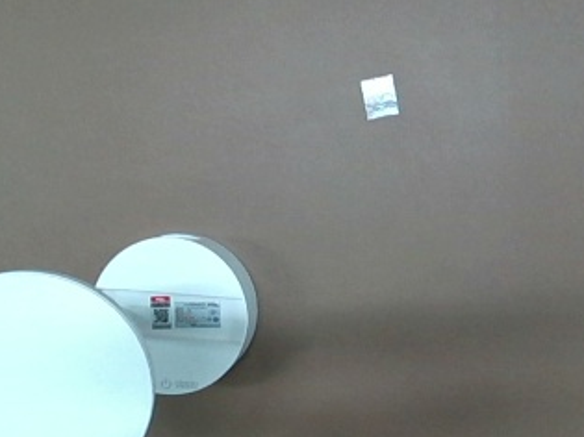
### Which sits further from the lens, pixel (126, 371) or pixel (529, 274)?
Pixel (529, 274).

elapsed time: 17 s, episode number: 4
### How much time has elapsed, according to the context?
The elapsed time is 17 seconds.

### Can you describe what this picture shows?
Two round, whitish disc-shaped objects, one partly covering the other and bearing a label with a square code, sit at the lower left of a plain brown surface, with a small white rectangular piece lying toward the upper right.

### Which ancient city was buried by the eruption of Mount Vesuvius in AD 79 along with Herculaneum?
Pompeii

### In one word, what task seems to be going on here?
Unclear

